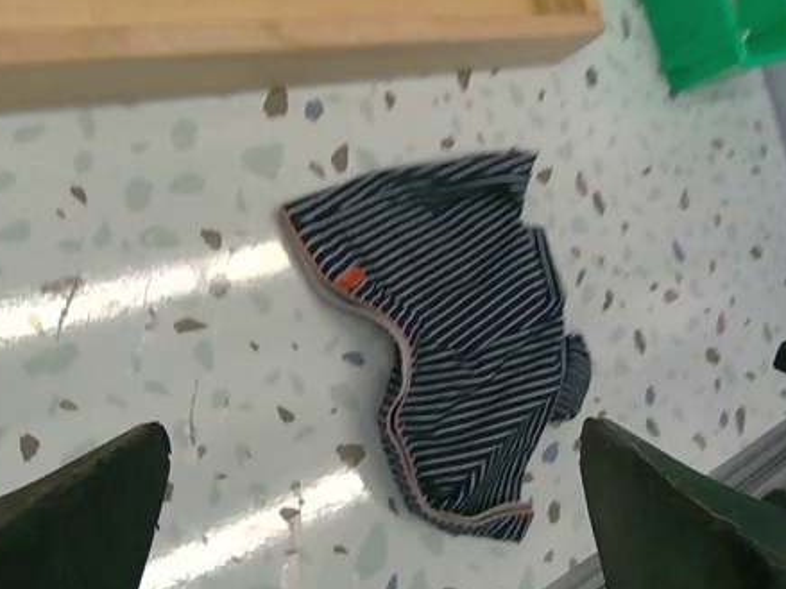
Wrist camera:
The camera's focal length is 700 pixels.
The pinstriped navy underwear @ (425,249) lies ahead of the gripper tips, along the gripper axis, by 0.260 m.
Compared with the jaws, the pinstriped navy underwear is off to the right.
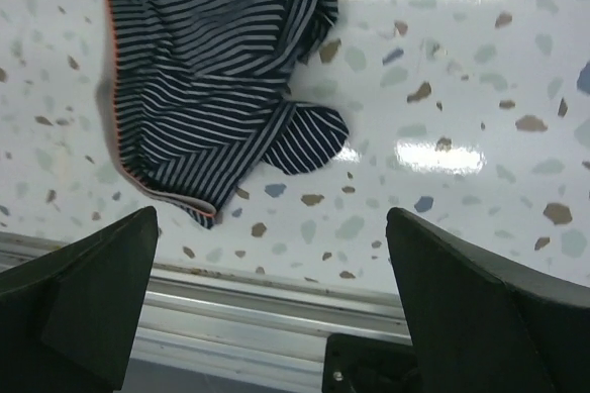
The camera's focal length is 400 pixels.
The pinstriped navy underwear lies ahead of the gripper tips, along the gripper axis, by 0.190 m.
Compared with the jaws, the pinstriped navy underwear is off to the left.
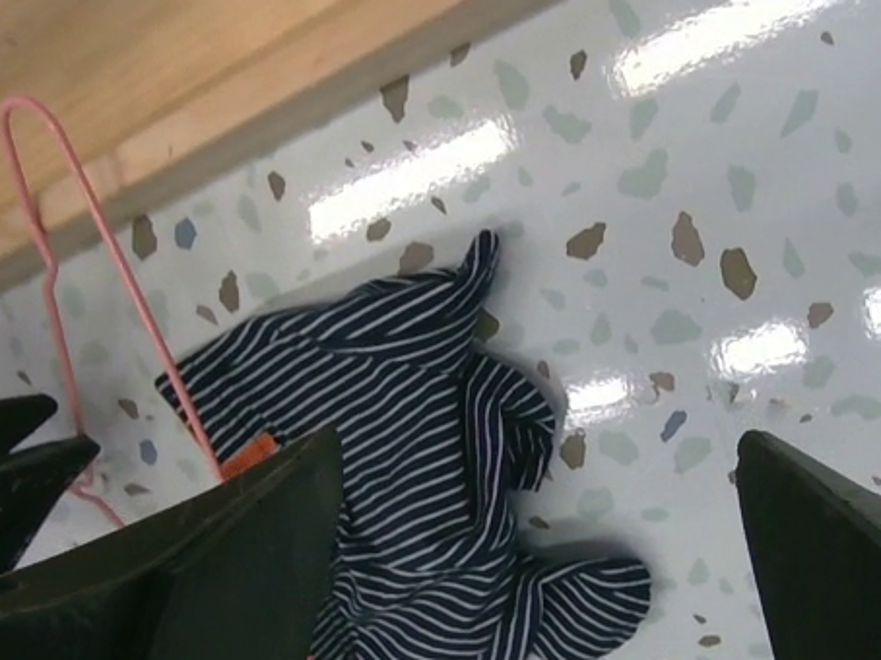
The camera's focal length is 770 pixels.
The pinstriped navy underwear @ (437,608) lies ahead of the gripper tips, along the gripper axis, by 0.050 m.
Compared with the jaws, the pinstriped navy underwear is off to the left.
